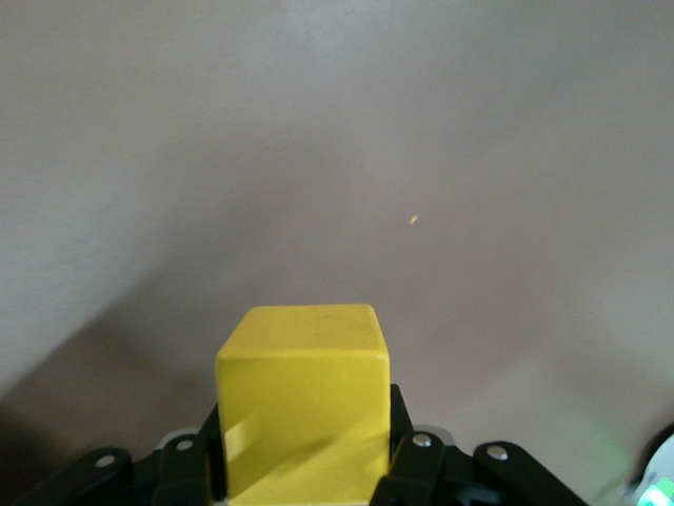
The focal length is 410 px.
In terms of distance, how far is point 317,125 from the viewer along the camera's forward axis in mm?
316

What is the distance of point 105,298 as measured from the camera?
1.112 feet

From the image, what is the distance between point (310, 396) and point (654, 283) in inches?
18.09

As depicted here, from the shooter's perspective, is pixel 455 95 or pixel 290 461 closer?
pixel 290 461

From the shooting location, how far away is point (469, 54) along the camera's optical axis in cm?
31.4

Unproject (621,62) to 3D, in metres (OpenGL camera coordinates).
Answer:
(0.234, 0.159, -0.334)

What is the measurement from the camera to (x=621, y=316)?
43.3 cm

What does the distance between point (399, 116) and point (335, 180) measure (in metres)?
0.07

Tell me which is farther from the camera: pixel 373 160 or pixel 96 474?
pixel 373 160

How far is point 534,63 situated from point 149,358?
412 mm

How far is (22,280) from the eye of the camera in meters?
0.32

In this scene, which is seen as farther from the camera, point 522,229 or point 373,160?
point 522,229

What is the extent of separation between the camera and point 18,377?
35.2 centimetres

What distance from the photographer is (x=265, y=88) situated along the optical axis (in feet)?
0.99

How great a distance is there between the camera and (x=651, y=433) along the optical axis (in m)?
0.51

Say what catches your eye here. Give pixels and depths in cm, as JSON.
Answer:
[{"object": "yellow block", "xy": [303, 406], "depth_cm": 11.3}]

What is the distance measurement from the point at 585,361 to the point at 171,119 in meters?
0.47

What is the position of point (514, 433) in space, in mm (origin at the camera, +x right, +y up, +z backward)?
(204, -209, -471)
